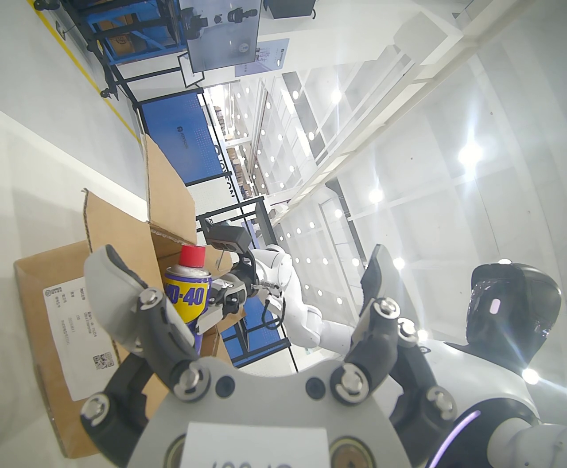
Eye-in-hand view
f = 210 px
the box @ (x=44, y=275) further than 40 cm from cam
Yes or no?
No.
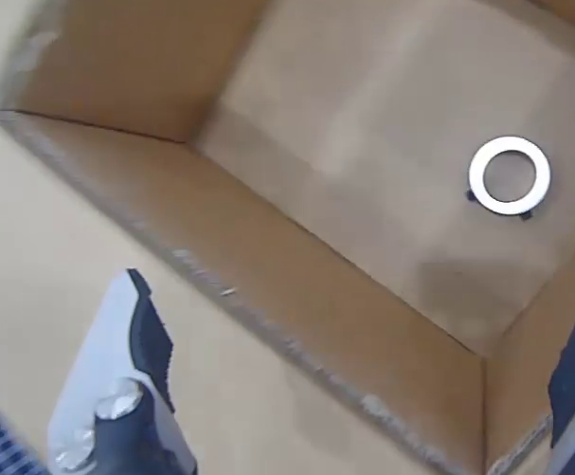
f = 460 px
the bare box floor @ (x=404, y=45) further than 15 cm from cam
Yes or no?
Yes.
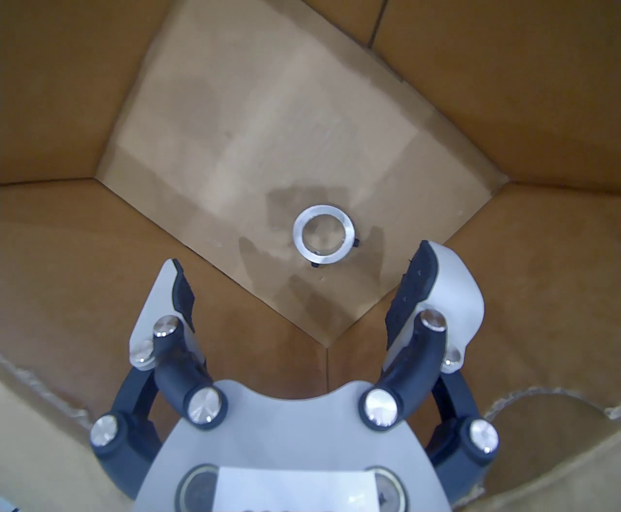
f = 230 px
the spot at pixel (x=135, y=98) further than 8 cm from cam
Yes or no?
Yes.
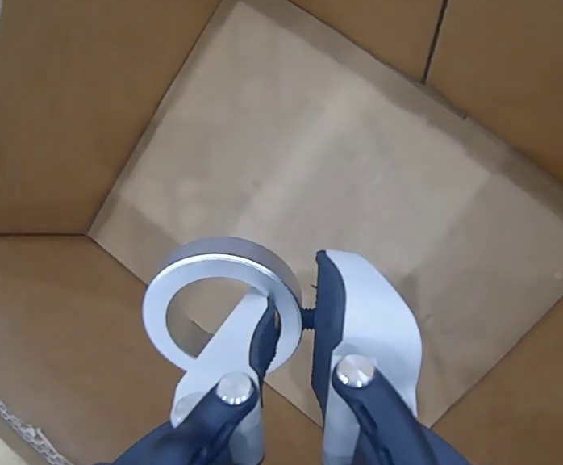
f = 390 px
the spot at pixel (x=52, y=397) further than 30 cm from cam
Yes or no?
No.
